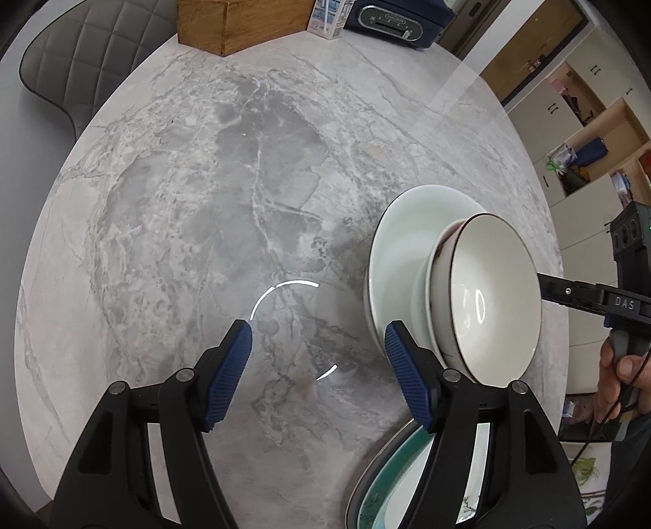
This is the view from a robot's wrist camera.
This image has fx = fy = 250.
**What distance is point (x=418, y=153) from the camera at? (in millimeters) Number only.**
298

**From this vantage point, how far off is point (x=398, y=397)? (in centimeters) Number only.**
19.8

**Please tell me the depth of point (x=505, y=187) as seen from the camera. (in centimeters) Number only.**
35.1

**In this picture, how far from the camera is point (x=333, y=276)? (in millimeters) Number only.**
216

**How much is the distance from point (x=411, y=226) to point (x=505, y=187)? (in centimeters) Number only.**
33.0

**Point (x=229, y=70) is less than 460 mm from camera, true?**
yes

